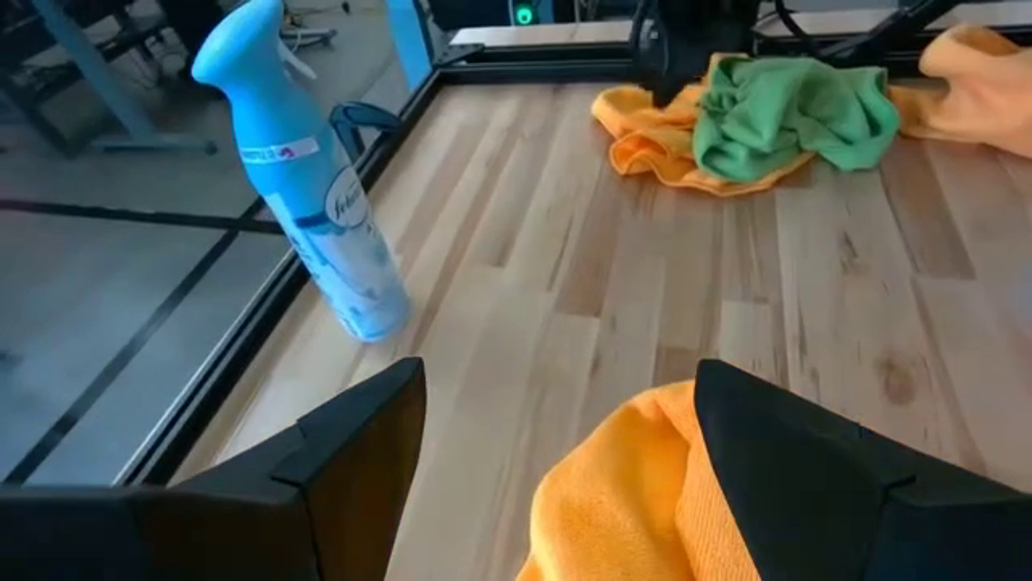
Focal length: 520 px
**Question:** Poking the pale blue spray bottle at (299, 168) so it moves toward the image's vertical centre line: left or right side?
[1] left
[2] right
**Answer:** 1

**Question:** If the robot turned its wrist camera as little as possible so that the pale blue spray bottle at (299, 168) ended up dead centre, would it turn left or right?
[1] right
[2] left
**Answer:** 2

**Question:** If you stood behind the camera looking the way it points, which hand would be on the side of the green towel at (786, 105): right or left?
[1] right
[2] left
**Answer:** 1

